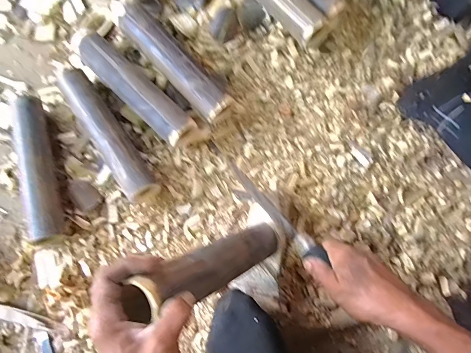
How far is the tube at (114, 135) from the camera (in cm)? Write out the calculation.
Edge pixels: (64, 68), (147, 198)
Physical size: about 27.1 cm
Apparent size = sqrt((147 - 64)^2 + (198 - 68)^2) = 154 px
Focal length: about 350 px
Distance = focal length * physical size / apparent size = 350 * 27.1 / 154 = 61.6 cm
